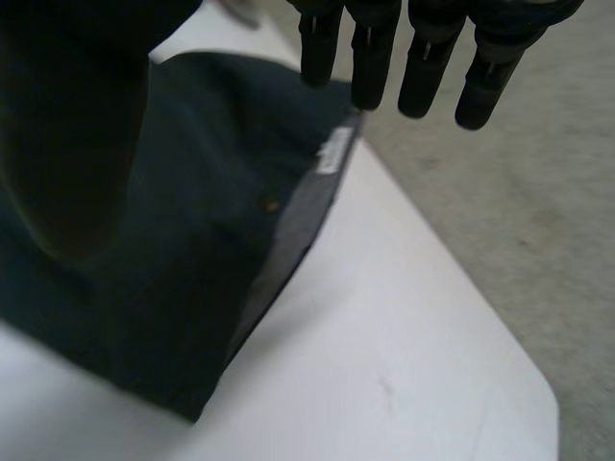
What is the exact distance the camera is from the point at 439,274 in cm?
59.6

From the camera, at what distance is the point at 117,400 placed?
210mm

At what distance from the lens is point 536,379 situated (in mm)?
605

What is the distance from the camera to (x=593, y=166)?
1.795 ft

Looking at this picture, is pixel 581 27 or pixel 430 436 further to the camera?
pixel 581 27

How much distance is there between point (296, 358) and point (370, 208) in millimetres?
308

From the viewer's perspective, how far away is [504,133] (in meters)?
0.603

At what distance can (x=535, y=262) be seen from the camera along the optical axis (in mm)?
611

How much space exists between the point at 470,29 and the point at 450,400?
1.818ft

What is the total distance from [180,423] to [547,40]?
667 mm

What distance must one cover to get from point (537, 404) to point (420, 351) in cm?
27.3

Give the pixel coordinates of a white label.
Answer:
(333, 151)

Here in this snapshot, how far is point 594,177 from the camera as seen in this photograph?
21.59 inches

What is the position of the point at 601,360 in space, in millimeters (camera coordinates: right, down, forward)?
(463, 208, 584)

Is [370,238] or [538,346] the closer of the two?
[370,238]

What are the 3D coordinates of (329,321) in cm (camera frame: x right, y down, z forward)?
(2.4, 8.9, 35.8)

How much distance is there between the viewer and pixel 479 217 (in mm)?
648

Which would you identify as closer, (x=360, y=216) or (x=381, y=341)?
(x=381, y=341)
